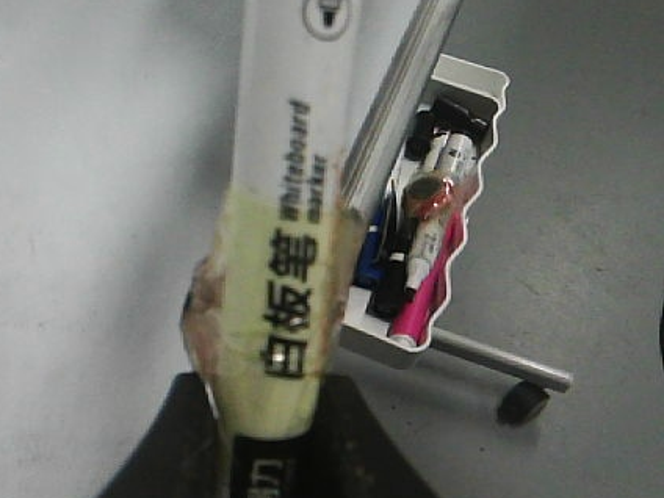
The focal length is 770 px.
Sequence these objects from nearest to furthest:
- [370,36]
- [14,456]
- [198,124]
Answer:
1. [14,456]
2. [198,124]
3. [370,36]

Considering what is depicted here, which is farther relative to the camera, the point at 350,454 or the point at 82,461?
the point at 82,461

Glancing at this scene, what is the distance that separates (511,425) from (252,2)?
113.6cm

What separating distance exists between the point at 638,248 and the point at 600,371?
0.819 feet

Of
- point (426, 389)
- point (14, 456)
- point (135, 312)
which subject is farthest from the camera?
point (426, 389)

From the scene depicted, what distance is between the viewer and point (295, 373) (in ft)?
0.312

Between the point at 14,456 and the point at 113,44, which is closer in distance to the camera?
the point at 14,456

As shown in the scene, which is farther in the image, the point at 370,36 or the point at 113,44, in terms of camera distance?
the point at 370,36

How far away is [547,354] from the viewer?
122.1cm

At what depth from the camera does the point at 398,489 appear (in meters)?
0.085

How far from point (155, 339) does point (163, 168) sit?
0.044 meters

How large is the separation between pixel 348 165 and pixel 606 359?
1.065m

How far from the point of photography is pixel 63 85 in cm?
17.9

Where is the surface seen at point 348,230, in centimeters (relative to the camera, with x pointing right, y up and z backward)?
(0.2, 0.2, -10.1)

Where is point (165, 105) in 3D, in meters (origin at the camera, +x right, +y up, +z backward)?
(-0.044, 0.038, -0.201)

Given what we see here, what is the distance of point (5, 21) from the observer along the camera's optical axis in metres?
0.169

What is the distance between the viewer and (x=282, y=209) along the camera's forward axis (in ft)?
0.291

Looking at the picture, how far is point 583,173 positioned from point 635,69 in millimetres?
283

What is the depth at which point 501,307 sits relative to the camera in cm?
125.0

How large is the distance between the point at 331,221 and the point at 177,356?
11.8 centimetres

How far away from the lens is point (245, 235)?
0.297 ft

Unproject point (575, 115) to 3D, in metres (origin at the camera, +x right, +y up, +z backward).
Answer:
(0.446, 0.248, -1.463)

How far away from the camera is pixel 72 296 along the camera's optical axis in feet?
0.579
